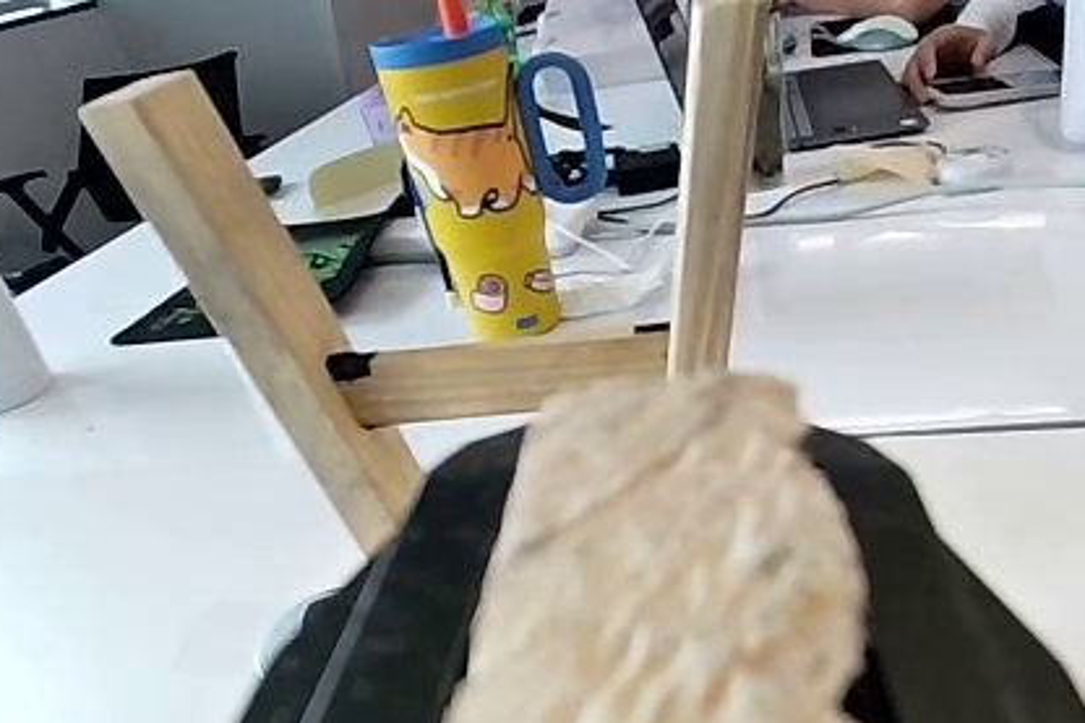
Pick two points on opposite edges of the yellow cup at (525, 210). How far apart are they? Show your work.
Real size ≈ 19.8 cm
Opposite edges: (468, 33), (560, 316)
Apparent size = √((560 − 468)² + (316 − 33)²) = 298 px
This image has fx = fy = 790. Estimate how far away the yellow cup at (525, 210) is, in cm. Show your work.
Distance = focal length × real size ÷ apparent size = 790 × 19.8 ÷ 298 = 52.5 cm
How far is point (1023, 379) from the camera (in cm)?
43.6
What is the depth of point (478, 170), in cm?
50.7
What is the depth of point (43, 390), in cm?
64.0
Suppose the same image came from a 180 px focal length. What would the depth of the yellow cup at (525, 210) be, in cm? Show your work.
Distance = focal length × real size ÷ apparent size = 180 × 19.8 ÷ 298 = 12.0 cm
